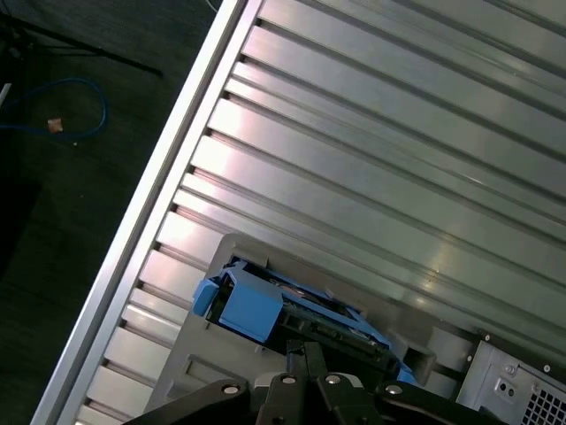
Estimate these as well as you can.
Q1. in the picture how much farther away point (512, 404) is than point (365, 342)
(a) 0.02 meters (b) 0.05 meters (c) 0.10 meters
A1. (c) 0.10 meters

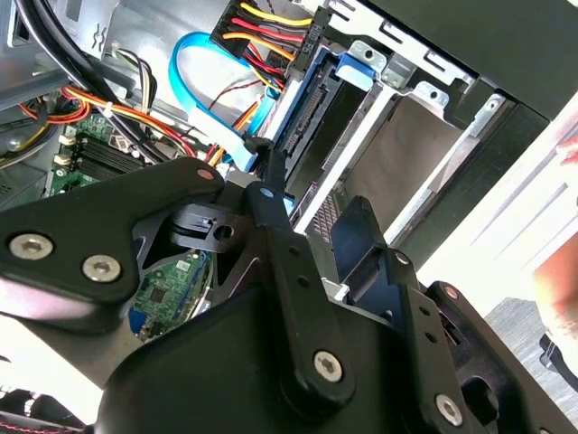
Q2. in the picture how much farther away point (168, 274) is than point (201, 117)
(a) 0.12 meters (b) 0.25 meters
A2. (b) 0.25 meters

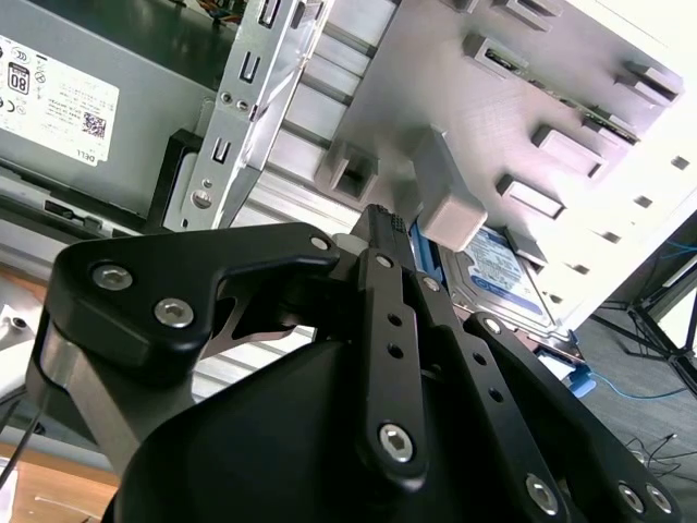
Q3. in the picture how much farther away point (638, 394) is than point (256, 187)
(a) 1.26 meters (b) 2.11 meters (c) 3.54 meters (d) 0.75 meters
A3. (a) 1.26 meters

